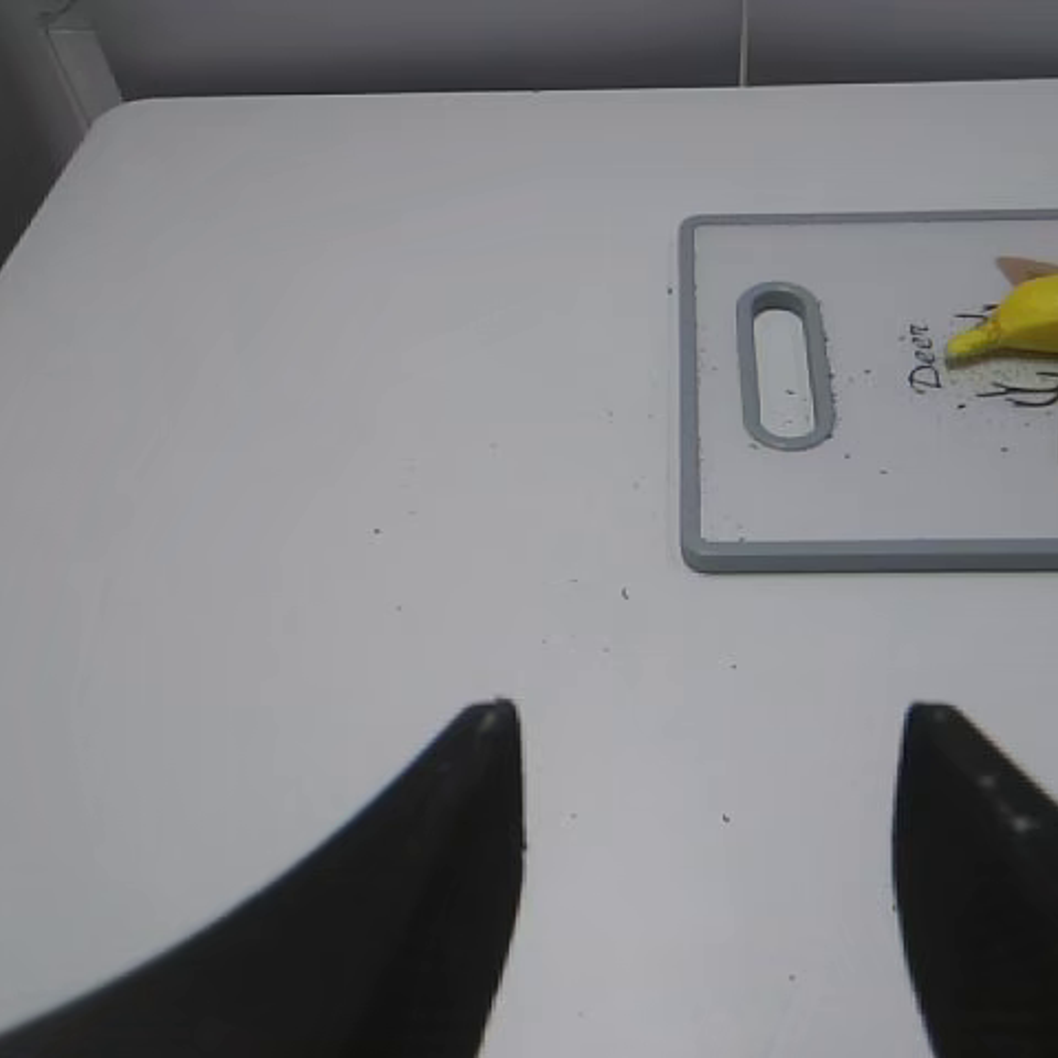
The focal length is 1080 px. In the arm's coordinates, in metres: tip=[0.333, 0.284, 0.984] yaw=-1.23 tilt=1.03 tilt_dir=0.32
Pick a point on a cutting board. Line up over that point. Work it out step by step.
Cutting board: at (838, 450)
Where the gripper would land: below the image
Gap right in the image ≈ 0.067 m
Gap up in the image ≈ 0.253 m
Image right, in the arm's axes = (cos(yaw), sin(yaw)) = (cos(-1.23), sin(-1.23)) = (0.334, -0.942)
Image up, in the arm's axes = (-sin(yaw), cos(yaw)) = (0.942, 0.334)
Move = gap right * image right + gap up * image up = 0.067 * (0.334, -0.942) + 0.253 * (0.942, 0.334) = (0.261, 0.021) m
Target = tip + move = (0.333, 0.284) + (0.261, 0.021) = (0.594, 0.305) m
Distance to move = sqrt(0.261^2 + 0.021^2) = 0.262 m
Lined up already (within 0.02 m)? 0.262 >= 0.02, so no
